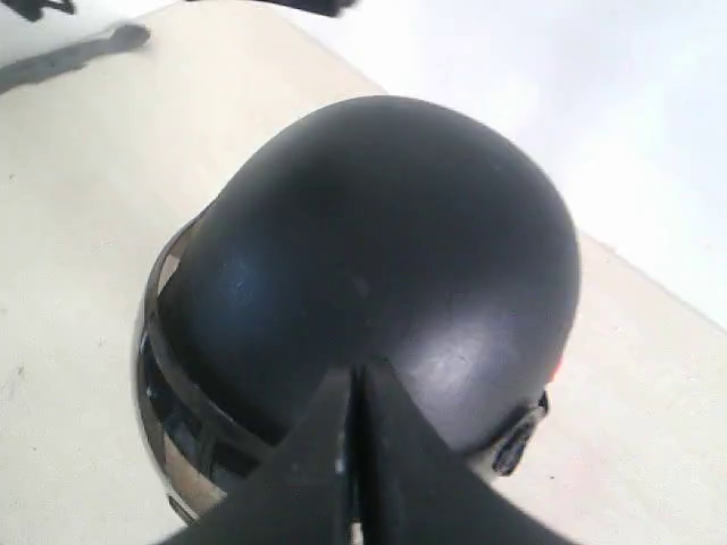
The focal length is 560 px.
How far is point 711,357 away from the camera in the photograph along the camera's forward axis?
66.2cm

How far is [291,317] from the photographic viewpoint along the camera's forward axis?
0.795 feet

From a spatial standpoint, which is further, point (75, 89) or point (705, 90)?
point (75, 89)

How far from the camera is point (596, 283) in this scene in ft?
2.343

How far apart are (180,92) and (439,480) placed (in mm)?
894

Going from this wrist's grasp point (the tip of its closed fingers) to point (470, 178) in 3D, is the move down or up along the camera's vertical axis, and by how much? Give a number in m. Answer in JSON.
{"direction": "up", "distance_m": 0.065}

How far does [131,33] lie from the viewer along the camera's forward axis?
953 millimetres

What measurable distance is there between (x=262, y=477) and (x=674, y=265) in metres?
0.723

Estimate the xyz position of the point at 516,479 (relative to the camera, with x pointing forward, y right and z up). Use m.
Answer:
(0.563, 0.154, -0.231)

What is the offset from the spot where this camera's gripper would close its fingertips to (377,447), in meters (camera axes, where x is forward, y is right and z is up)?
(-0.035, 0.003, 0.002)

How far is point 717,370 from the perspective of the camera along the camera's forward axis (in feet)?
2.136

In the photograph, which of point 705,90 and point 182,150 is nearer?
point 705,90

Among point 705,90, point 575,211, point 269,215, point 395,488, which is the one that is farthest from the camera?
point 575,211

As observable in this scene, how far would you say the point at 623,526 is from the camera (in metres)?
0.544

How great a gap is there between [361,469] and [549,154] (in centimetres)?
69.0

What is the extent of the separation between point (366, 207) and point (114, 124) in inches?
27.18

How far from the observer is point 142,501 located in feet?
1.726

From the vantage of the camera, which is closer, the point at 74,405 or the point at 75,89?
the point at 74,405

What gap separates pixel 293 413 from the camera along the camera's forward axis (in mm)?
233

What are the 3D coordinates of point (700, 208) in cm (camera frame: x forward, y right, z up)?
(61.6, 36.9, 4.4)

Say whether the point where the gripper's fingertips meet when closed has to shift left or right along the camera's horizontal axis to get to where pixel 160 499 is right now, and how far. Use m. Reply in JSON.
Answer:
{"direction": "left", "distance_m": 0.187}

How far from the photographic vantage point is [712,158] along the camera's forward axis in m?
0.575

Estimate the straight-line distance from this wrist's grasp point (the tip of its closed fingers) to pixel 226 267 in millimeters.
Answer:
154

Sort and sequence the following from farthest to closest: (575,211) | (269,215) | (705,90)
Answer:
(575,211) > (705,90) > (269,215)

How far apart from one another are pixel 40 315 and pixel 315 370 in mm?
522

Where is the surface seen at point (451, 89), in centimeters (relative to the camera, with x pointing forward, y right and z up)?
(78.8, 12.6, 22.4)
